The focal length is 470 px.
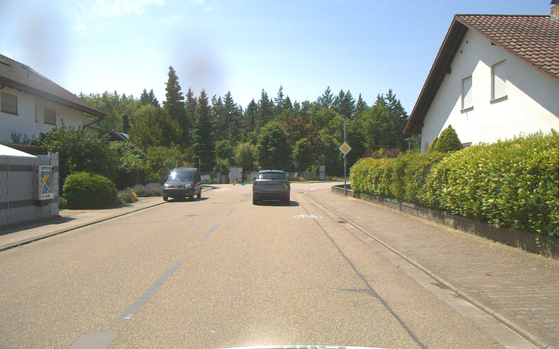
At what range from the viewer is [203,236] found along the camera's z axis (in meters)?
11.3

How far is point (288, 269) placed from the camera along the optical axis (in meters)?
7.48

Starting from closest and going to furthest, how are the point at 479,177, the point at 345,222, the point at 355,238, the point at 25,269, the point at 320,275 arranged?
the point at 320,275
the point at 25,269
the point at 479,177
the point at 355,238
the point at 345,222

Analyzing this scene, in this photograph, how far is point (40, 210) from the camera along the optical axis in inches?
592

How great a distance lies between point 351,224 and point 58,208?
10.0 meters

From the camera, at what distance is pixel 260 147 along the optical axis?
75774 mm

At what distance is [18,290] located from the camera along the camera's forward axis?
20.4 ft

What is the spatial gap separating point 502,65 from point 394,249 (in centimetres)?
1159

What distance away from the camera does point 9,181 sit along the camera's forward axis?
522 inches

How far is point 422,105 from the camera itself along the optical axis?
25200mm

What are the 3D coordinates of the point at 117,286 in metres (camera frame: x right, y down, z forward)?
(-2.26, 1.48, 6.36)

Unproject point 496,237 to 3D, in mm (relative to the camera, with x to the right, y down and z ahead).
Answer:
(4503, 1323, 9945)

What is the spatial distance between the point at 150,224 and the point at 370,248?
24.4 ft

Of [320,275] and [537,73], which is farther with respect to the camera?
[537,73]

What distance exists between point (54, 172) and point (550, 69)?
15.6 m

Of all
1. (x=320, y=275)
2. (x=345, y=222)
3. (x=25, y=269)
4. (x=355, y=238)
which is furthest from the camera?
(x=345, y=222)

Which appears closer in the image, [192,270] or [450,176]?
[192,270]

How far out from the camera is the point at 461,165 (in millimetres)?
11104

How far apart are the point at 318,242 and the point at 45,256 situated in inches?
214

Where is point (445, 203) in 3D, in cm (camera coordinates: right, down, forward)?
(419, 78, 1222)

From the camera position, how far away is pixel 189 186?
84.5ft

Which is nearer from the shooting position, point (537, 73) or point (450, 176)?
point (450, 176)

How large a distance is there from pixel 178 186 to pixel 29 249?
15672 mm
